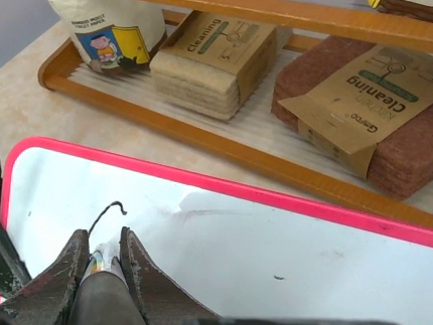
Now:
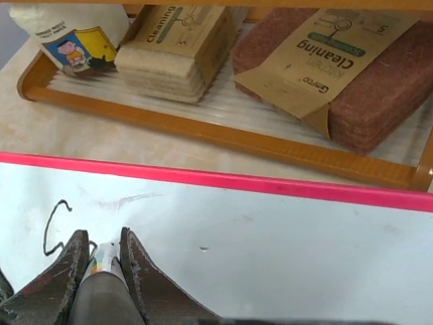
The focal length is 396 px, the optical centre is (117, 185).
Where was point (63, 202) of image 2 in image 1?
[118, 204]
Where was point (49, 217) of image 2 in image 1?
[98, 217]
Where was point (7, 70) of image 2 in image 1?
[26, 55]
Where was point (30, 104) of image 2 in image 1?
[48, 93]
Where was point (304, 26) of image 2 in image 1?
[355, 62]
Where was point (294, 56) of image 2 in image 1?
[343, 91]
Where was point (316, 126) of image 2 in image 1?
[355, 164]
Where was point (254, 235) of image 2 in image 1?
[342, 273]
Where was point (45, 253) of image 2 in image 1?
hidden
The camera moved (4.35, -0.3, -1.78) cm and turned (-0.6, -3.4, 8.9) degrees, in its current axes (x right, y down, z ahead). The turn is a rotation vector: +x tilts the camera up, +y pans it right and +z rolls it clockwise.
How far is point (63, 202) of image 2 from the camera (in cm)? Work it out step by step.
Match in image 1: (118, 204)
Lens distortion: small
Without the rotation = (118, 204) rotated by (0.6, 3.4, -8.9) degrees = (144, 198)
Parallax in x = 144 - 63 = 81 px
Pixels from centre = 144 - 117 = 27 px
Depth = (focal length * move right - pixels from centre * move ahead) / parallax = (396 * 4.35 - 27 * (-1.78)) / 81 = (1722.6 - (-48.06)) / 81 = 1770.66 / 81 = 21.9 cm
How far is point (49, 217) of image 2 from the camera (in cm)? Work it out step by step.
Match in image 1: (98, 217)
Lens distortion: small
Without the rotation = (98, 217) rotated by (0.6, 3.4, -8.9) degrees = (126, 214)
Parallax in x = 126 - 49 = 77 px
Pixels from centre = 126 - 117 = 9 px
Depth = (focal length * move right - pixels from centre * move ahead) / parallax = (396 * 4.35 - 9 * (-1.78)) / 77 = (1722.6 - (-16.02)) / 77 = 1738.62 / 77 = 22.6 cm
